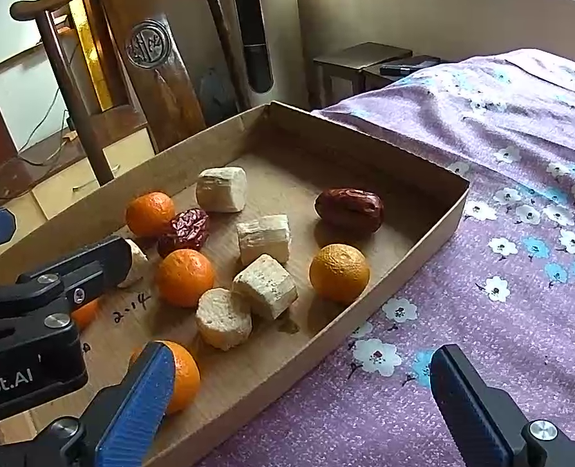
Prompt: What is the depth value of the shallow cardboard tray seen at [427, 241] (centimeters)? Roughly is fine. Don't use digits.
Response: twenty-two centimetres

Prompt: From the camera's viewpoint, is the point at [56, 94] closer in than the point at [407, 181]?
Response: no

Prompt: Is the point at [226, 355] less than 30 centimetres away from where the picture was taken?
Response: yes

